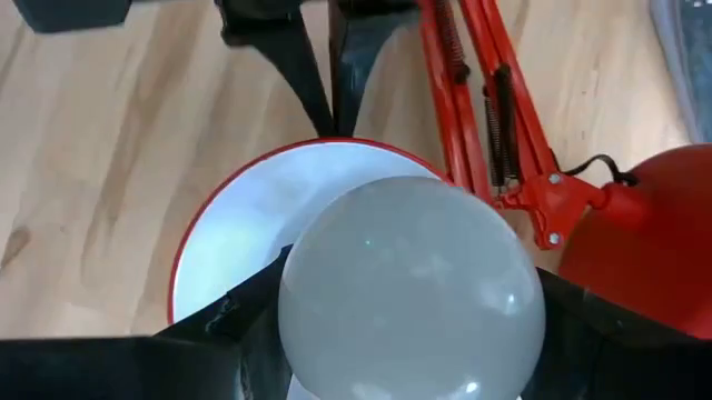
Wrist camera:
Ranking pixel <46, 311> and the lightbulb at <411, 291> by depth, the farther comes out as pixel <46, 311>.
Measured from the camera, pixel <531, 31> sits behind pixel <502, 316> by 22.3 cm.
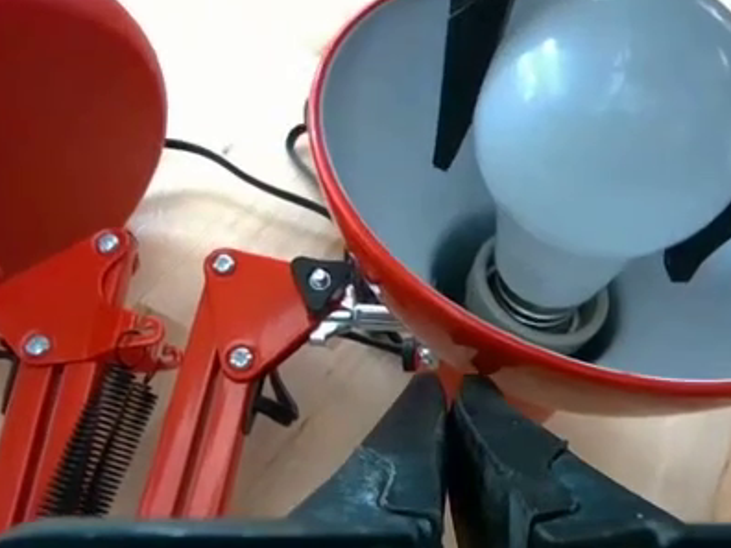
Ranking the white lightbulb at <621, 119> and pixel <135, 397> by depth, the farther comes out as pixel <135, 397>.
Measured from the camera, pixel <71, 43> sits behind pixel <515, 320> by 3.5 cm.
